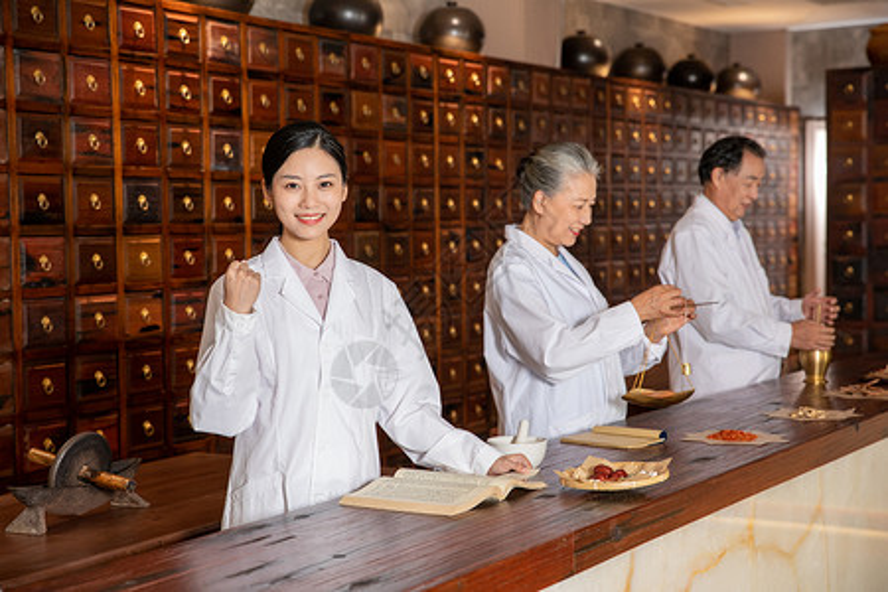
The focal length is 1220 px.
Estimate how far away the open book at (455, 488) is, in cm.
226.0
